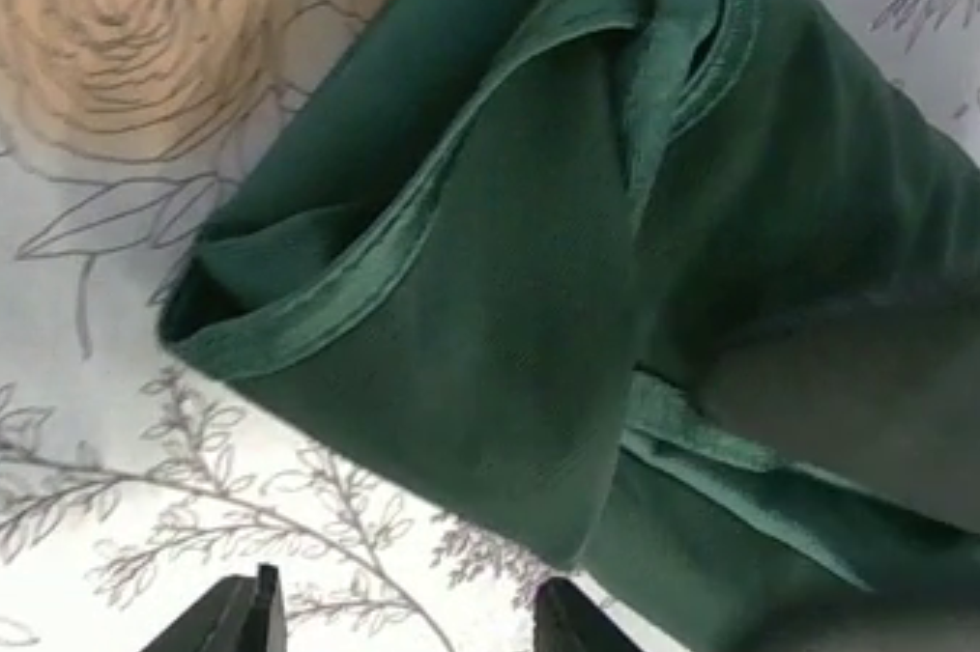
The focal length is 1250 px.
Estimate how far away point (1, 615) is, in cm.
15.9
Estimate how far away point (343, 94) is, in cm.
14.2
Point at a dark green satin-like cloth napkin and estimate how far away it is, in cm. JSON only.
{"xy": [604, 163], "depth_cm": 15.0}
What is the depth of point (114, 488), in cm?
15.9
